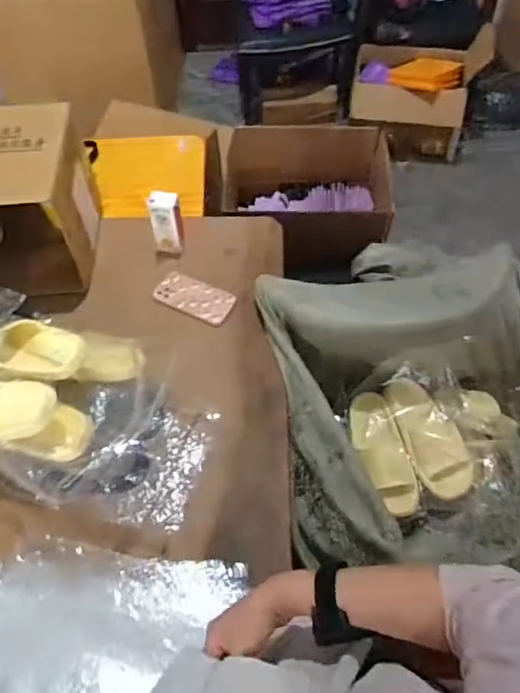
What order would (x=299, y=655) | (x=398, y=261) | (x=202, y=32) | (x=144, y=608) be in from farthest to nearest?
(x=202, y=32) → (x=398, y=261) → (x=144, y=608) → (x=299, y=655)

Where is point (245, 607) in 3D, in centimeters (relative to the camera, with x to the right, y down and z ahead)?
(-1.4, 27.0, 52.2)

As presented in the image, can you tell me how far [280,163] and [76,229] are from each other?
2.588 feet

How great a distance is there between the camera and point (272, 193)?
1576 millimetres

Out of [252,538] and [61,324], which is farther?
[61,324]

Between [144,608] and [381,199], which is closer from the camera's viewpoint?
[144,608]

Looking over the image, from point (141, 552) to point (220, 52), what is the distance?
244.1 centimetres

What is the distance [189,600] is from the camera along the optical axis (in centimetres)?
69.7

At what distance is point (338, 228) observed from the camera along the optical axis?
1.354m

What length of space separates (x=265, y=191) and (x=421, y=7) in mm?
989

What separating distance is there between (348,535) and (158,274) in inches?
25.90

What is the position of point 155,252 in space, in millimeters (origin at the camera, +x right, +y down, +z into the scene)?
(-224, -203, 1087)

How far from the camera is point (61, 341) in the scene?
2.497ft

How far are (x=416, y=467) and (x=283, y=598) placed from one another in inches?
18.07

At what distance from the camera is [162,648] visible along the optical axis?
67.1 cm

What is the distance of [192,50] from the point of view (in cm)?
251.1

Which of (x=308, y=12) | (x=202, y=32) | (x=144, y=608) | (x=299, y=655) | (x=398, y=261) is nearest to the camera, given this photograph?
(x=299, y=655)

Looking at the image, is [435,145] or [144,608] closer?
[144,608]

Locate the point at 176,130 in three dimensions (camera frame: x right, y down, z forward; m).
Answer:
(-0.284, -0.734, 1.714)

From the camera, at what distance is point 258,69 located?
79.96 inches

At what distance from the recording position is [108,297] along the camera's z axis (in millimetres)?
1094

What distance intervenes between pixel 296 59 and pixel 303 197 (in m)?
0.774

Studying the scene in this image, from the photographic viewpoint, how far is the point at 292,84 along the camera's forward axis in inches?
80.70
